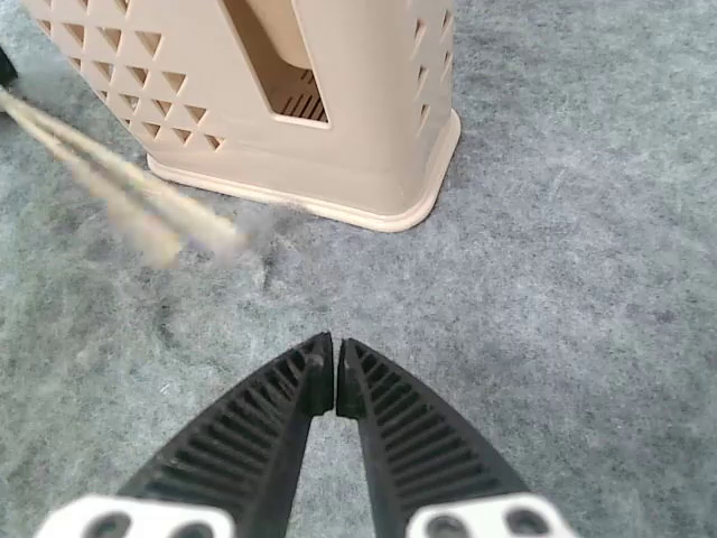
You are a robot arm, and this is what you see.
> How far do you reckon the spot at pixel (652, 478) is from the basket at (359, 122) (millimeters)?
141 millimeters
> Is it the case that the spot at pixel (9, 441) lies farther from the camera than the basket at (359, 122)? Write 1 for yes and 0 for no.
1
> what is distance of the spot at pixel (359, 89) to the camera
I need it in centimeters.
15 centimeters
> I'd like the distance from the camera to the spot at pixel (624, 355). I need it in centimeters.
17 centimeters
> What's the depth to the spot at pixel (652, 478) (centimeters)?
15 centimeters
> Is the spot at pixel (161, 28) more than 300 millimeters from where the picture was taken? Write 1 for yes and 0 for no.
0
